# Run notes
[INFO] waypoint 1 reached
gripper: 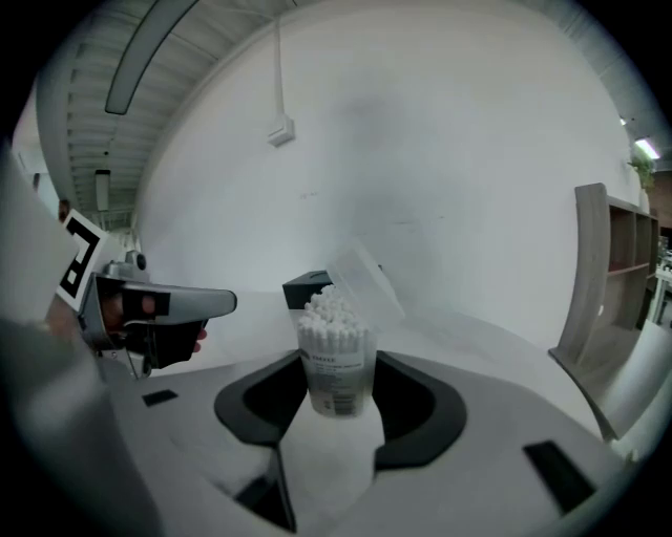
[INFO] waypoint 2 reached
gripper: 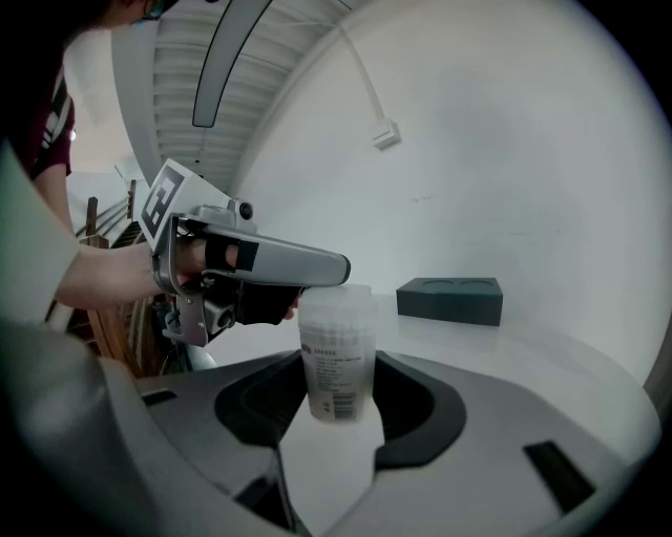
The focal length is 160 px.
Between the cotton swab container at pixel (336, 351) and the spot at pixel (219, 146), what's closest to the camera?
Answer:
the cotton swab container at pixel (336, 351)
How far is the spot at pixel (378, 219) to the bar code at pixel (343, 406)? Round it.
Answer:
0.55 m
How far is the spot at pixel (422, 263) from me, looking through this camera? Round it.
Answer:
0.46 m
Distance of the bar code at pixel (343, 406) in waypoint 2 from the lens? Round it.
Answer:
0.08 m
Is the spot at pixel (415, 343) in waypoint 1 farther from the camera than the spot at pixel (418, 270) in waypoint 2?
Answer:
no
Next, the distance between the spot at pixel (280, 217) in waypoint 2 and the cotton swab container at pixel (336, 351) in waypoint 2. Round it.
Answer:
1.13 m
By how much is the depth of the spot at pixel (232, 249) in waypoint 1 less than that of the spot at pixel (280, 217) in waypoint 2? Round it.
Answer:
0.41 m
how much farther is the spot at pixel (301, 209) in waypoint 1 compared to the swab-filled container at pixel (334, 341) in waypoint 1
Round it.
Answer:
0.41 m
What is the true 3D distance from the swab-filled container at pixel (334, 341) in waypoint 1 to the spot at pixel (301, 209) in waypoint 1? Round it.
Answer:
0.49 m
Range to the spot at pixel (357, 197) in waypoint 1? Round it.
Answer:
0.42 m
